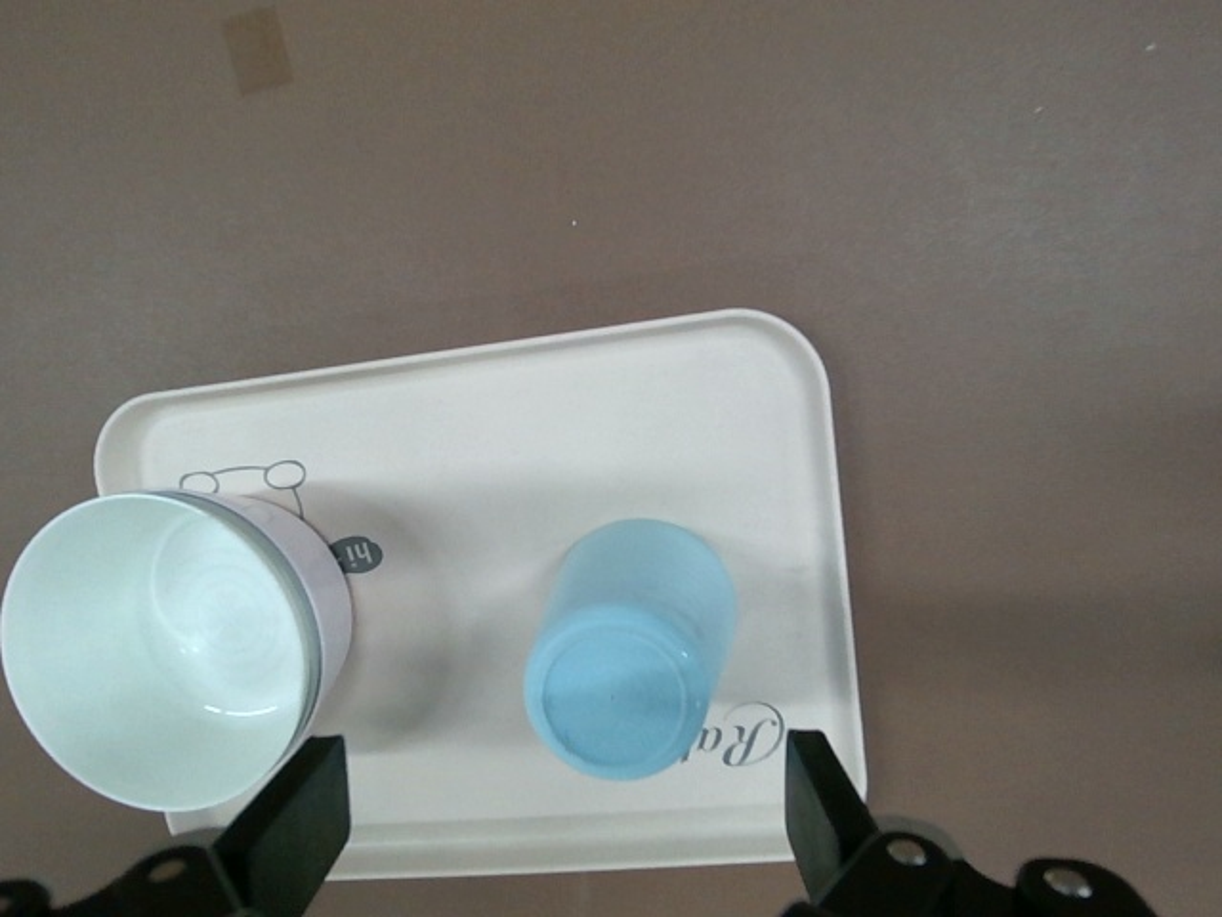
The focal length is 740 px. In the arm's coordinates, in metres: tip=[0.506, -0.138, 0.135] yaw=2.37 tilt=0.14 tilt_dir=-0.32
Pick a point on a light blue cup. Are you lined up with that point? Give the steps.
Light blue cup: at (631, 650)
Spot straight below the gripper: (605, 650)
Error right in the picture ~ 0.008 m
Error up in the picture ~ 0.001 m
Picture right, in the arm's axes = (cos(yaw), sin(yaw)) = (cos(2.37), sin(2.37)) = (-0.717, 0.697)
Picture up, in the arm's axes = (-sin(yaw), cos(yaw)) = (-0.697, -0.717)
Move = error right * picture right + error up * picture up = 0.008 * (-0.717, 0.697) + 0.001 * (-0.697, -0.717) = (-0.006, 0.005) m
Goal = tip + move = (0.506, -0.138) + (-0.006, 0.005) = (0.500, -0.133) m
Distance to move = sqrt((-0.006)**2 + 0.005**2) = 0.008 m
Lined up (within 0.02 m)? 0.008 < 0.02, so yes
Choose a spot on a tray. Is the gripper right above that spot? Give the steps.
Tray: at (451, 469)
Spot straight below the gripper: (605, 650)
Error right in the picture ~ -0.075 m
Error up in the picture ~ 0.041 m
Picture right, in the arm's axes = (cos(yaw), sin(yaw)) = (cos(2.37), sin(2.37)) = (-0.717, 0.697)
Picture up, in the arm's axes = (-sin(yaw), cos(yaw)) = (-0.697, -0.717)
Move = error right * picture right + error up * picture up = -0.075 * (-0.717, 0.697) + 0.041 * (-0.697, -0.717) = (0.025, -0.082) m
Goal = tip + move = (0.506, -0.138) + (0.025, -0.082) = (0.531, -0.220) m
Distance to move = sqrt(0.025**2 + (-0.082)**2) = 0.086 m
Lined up (within 0.02 m)? 0.086 >= 0.02, so no
